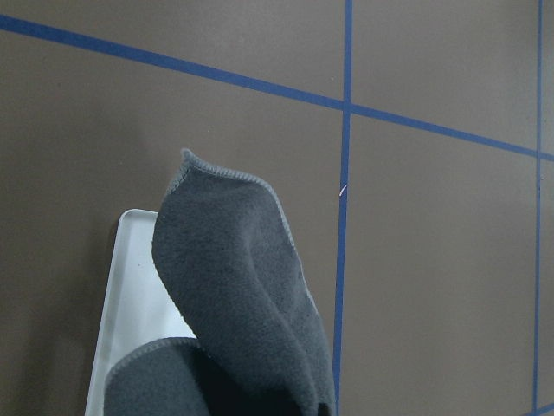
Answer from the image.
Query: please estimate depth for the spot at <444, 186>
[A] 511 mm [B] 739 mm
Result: [A] 511 mm
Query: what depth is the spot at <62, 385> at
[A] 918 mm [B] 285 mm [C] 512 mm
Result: [B] 285 mm
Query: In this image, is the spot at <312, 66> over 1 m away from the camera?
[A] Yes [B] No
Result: [B] No
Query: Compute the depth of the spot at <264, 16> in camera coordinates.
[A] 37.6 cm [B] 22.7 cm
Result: [A] 37.6 cm
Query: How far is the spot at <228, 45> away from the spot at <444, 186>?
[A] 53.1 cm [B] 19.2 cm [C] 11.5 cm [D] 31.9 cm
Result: [D] 31.9 cm
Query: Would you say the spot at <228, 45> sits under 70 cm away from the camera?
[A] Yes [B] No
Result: [A] Yes
